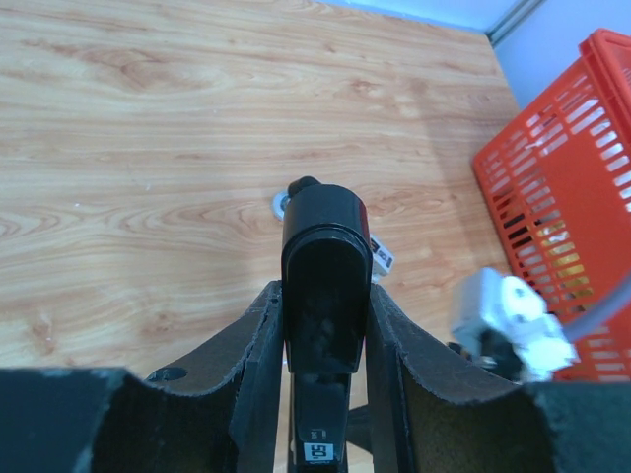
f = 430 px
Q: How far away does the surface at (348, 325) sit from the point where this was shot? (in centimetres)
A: 13.3 cm
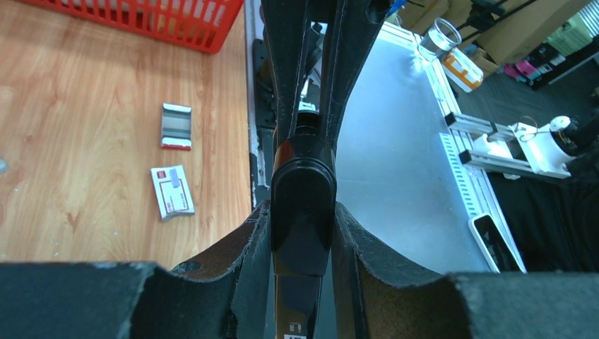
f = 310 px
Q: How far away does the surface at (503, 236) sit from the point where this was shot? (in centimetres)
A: 65.5 cm
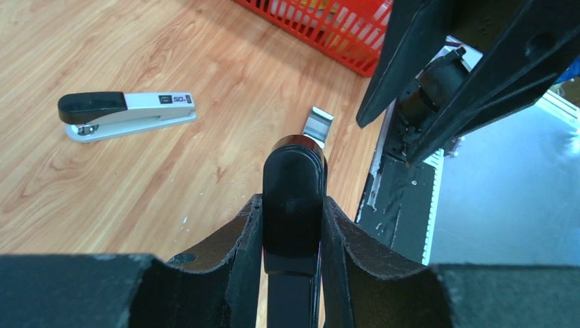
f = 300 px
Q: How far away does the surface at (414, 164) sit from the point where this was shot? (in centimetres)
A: 16.7 cm
